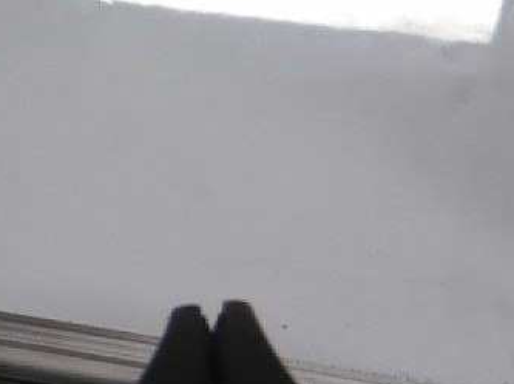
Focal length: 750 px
Q1. What's the left-right separation from the fingertips to the whiteboard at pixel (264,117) (inches)?
A1. 0.9 inches right

Q2. Estimate how much forward motion is left before the fingertips draw level with the whiteboard. (in inches)
A2. about 7.4 inches

